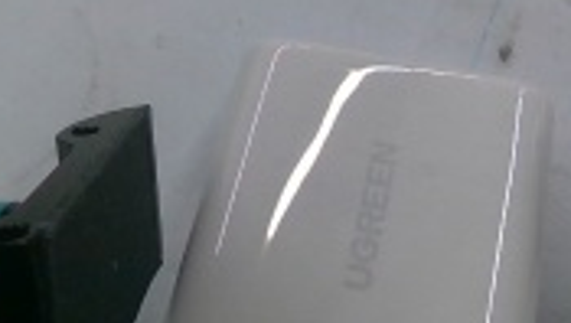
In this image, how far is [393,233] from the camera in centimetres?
9.1

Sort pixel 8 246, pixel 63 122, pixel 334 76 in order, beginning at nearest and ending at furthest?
pixel 8 246, pixel 334 76, pixel 63 122

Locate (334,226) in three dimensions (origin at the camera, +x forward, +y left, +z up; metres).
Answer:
(0.092, -0.006, -0.008)

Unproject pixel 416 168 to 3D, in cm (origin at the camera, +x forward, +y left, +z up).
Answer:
(9.4, -1.8, -0.1)

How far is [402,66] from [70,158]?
47mm

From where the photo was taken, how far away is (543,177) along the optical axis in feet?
0.315

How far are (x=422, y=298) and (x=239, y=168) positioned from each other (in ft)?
0.097

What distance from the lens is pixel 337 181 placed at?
0.094 metres

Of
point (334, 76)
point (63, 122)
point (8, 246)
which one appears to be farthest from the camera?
point (63, 122)

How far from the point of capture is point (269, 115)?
9.9 centimetres

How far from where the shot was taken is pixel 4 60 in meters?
0.138

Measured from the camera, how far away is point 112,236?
8.2cm

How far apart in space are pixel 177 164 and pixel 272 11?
3.6 centimetres

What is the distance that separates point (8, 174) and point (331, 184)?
0.213ft

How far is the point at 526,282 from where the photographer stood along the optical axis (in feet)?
0.293

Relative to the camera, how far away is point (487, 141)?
0.313 ft

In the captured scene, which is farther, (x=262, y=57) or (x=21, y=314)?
(x=262, y=57)

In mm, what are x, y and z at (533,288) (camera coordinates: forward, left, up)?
(90, -32, -16)

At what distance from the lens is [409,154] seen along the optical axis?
0.312 ft

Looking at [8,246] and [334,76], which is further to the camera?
[334,76]
